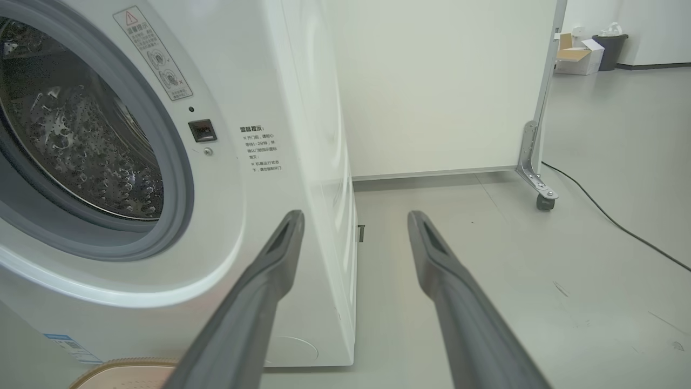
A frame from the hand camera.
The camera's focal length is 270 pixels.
Give an estimate of the distance between the surface at (253, 213) and the surface at (307, 321). In centimeters, please. 20.8 cm
From the surface at (528, 108), how far is the surface at (613, 134) in centimeters? 82.8 cm
Compared with the surface at (388, 73), is the surface at (253, 213) closer to the camera? yes
Can you tell how far the surface at (261, 276) is from the camera in centimeters? 7.7 cm
Give me the depth of the surface at (528, 108). In centimeters, please. 81.8 cm
Along the viewing direction, how far away is the surface at (307, 321) in centimeters? 40.8 cm
